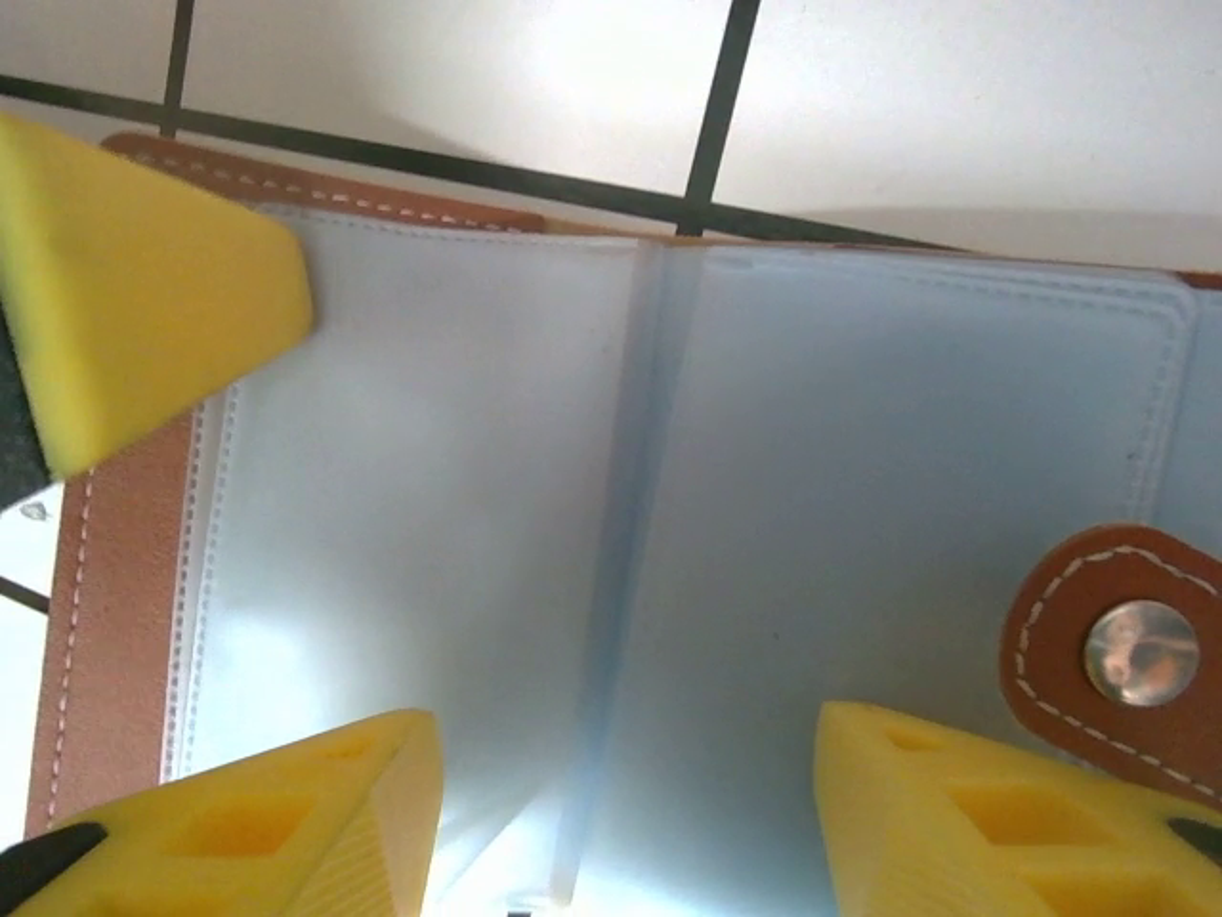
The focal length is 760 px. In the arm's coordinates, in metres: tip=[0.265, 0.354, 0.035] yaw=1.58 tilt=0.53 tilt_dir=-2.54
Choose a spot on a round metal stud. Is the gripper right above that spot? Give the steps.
Round metal stud: pixel (1142, 650)
Where the gripper would land: (656, 708)
Gap right in the image ≈ 0.059 m
Gap up in the image ≈ 0.012 m
Image right, in the arm's axes = (cos(yaw), sin(yaw)) = (cos(1.58), sin(1.58)) = (-0.009, 1.000)
Image up, in the arm's axes = (-sin(yaw), cos(yaw)) = (-1.000, -0.009)
Move = gap right * image right + gap up * image up = 0.059 * (-0.009, 1.000) + 0.012 * (-1.000, -0.009) = (-0.013, 0.059) m
New position = tip + move = (0.265, 0.354) + (-0.013, 0.059) = (0.252, 0.413) m
Length of the move = sqrt((-0.013)^2 + 0.059^2) = 0.060 m
Lined up (within 0.02 m)? 0.060 >= 0.02, so no
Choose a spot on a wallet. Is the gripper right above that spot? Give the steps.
Wallet: pixel (617, 505)
Where the gripper would land: (656, 708)
Gap right in the image ≈ -0.005 m
Gap up in the image ≈ 0.029 m
Image right, in the arm's axes = (cos(yaw), sin(yaw)) = (cos(1.58), sin(1.58)) = (-0.009, 1.000)
Image up, in the arm's axes = (-sin(yaw), cos(yaw)) = (-1.000, -0.009)
Move = gap right * image right + gap up * image up = -0.005 * (-0.009, 1.000) + 0.029 * (-1.000, -0.009) = (-0.029, -0.005) m
New position = tip + move = (0.265, 0.354) + (-0.029, -0.005) = (0.236, 0.349) m
Length of the move = sqrt((-0.029)^2 + (-0.005)^2) = 0.029 m
Lined up (within 0.02 m)? 0.029 >= 0.02, so no
